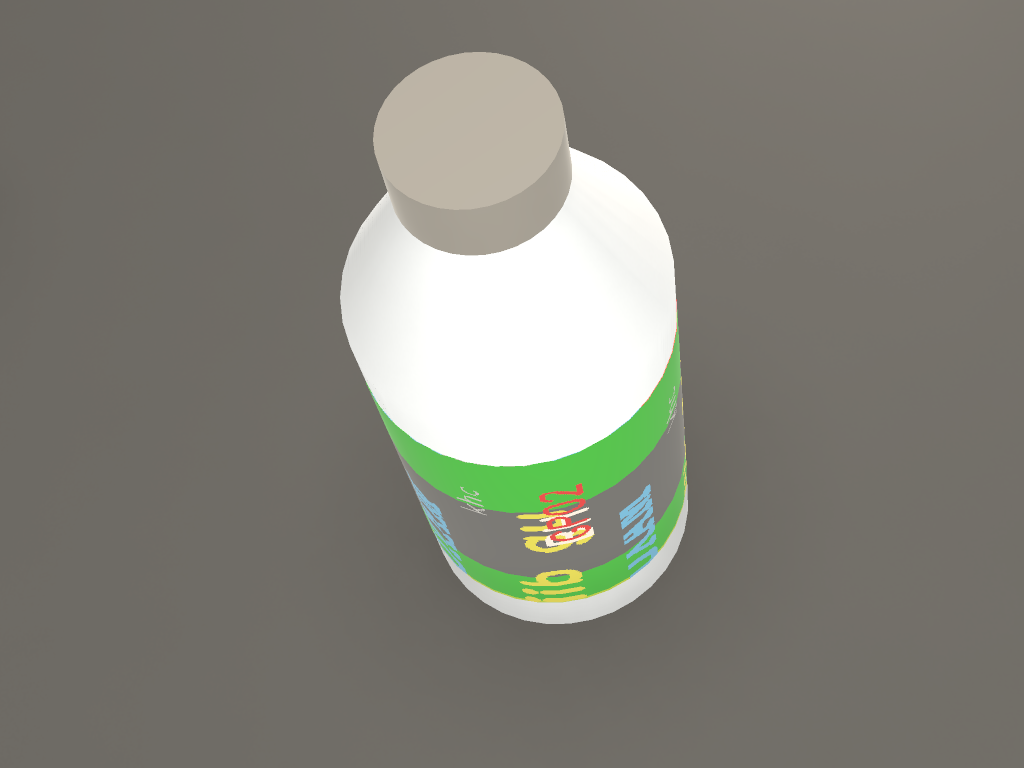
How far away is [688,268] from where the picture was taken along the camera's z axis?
397 millimetres

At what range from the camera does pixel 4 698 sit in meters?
0.366

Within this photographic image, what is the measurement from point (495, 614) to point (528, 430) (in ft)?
0.341

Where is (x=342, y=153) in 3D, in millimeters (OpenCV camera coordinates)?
(-47, -63, 427)

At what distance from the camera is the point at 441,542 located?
0.347 m

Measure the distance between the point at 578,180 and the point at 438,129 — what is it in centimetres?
2.9

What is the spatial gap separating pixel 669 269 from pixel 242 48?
0.711 ft

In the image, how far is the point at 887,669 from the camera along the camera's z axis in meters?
0.344

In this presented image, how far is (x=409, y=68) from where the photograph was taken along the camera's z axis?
438 millimetres

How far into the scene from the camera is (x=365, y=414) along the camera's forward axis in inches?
15.32

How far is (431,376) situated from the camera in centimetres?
26.5

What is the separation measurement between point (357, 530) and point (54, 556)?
0.248 ft

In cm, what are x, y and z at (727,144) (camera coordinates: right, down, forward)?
(5.7, -6.4, 41.3)

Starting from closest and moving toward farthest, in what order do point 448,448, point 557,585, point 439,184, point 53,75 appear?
point 439,184 → point 448,448 → point 557,585 → point 53,75

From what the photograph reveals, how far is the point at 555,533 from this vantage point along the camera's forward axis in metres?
0.309

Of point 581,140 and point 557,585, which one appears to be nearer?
point 557,585

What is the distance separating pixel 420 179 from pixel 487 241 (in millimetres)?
14

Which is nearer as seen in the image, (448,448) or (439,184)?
(439,184)

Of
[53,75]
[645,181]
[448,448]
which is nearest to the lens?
[448,448]

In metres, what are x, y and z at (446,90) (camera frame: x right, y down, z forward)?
(-0.010, -0.046, 0.245)

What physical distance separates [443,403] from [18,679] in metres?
0.160

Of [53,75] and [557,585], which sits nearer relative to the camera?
[557,585]

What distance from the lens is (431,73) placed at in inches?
9.72
